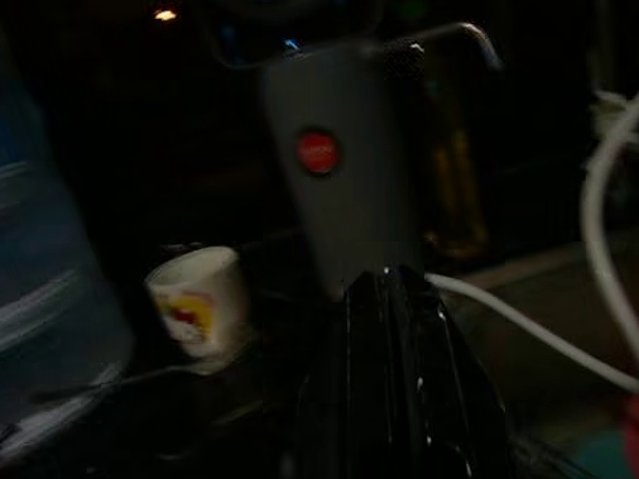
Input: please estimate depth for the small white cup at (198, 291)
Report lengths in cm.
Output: 46.3 cm.
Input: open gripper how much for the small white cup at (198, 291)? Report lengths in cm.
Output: 7.8 cm.
